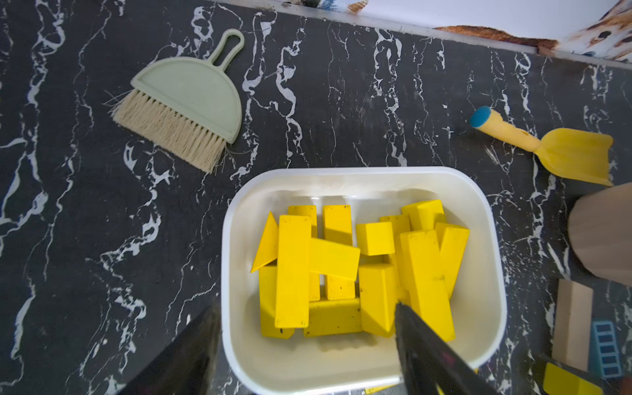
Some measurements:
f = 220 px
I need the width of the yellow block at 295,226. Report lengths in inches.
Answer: 1.1
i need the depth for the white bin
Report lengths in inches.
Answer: 7.6
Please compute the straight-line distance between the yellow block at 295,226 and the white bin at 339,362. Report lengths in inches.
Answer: 4.6
